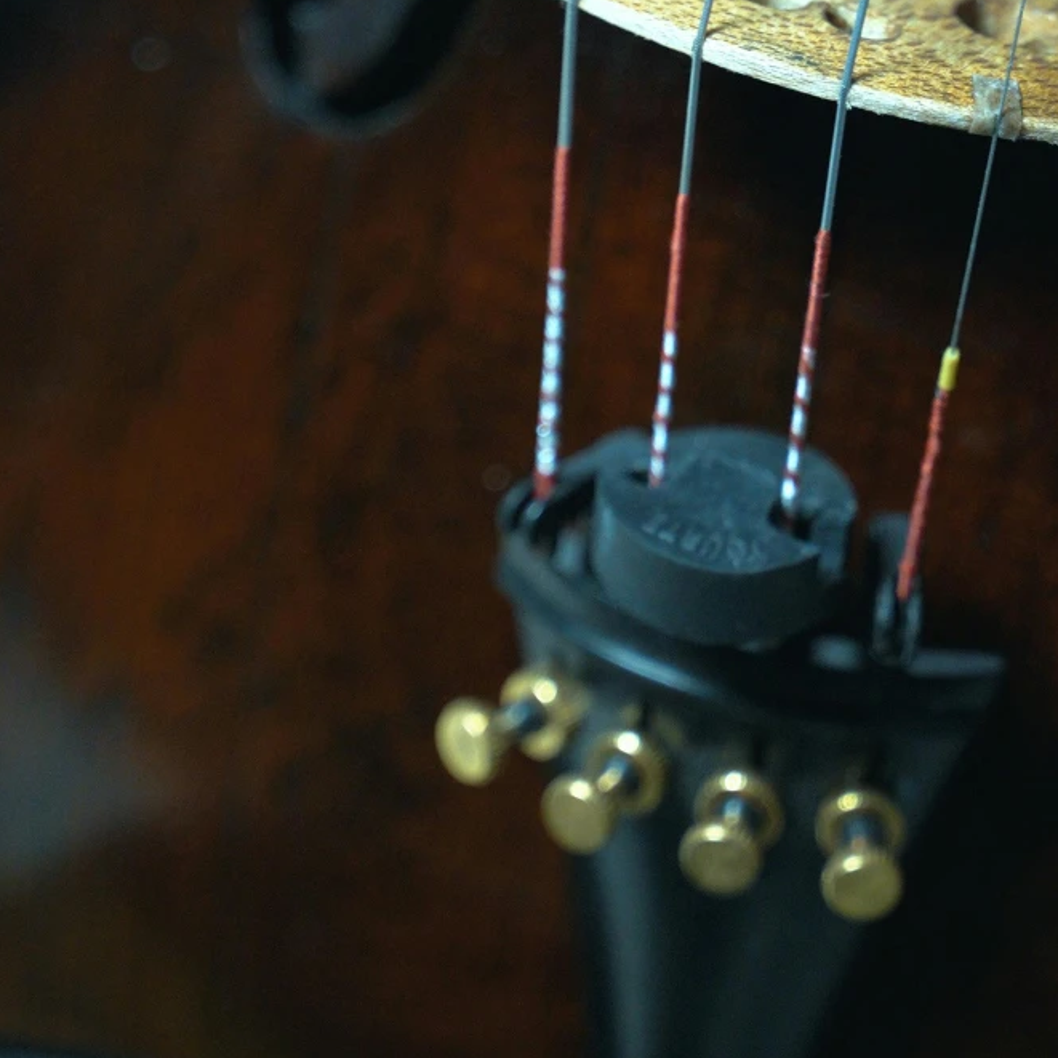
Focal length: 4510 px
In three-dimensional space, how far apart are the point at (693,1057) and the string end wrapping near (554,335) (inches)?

Approx. 2.0 inches

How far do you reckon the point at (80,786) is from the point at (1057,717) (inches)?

Approx. 3.3 inches

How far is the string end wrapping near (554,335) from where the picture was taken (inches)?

Approx. 11.8 inches

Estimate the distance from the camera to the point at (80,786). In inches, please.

Approx. 13.6 inches

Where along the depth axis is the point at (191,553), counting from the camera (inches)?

Approx. 13.3 inches

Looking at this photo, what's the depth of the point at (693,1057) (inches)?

Approx. 11.9 inches

